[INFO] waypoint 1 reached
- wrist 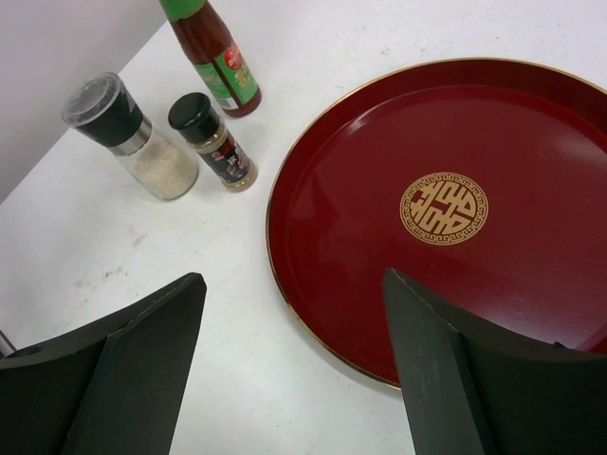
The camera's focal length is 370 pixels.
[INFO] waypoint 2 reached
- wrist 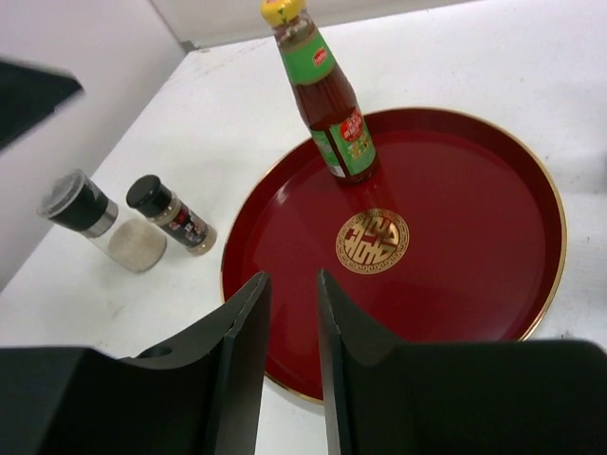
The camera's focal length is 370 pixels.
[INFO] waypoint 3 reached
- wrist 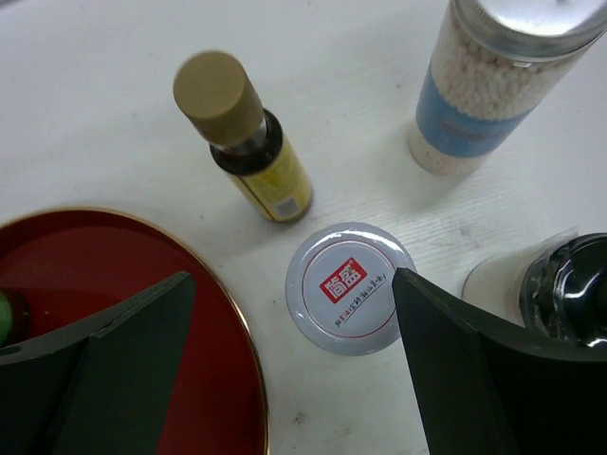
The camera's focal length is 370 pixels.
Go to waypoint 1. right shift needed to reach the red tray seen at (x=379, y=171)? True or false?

True.

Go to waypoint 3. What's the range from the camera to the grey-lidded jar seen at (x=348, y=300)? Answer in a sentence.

The grey-lidded jar seen at (x=348, y=300) is at a depth of 0.170 m.

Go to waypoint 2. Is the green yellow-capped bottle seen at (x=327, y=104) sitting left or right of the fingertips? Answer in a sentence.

For alignment with the green yellow-capped bottle seen at (x=327, y=104), the direction of travel is right.

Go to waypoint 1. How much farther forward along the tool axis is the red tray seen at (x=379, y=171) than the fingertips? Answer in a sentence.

Along the tool axis, the red tray seen at (x=379, y=171) sits beyond the tool tip by 0.186 m.

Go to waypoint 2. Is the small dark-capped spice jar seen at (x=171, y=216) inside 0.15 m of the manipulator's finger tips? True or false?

False.

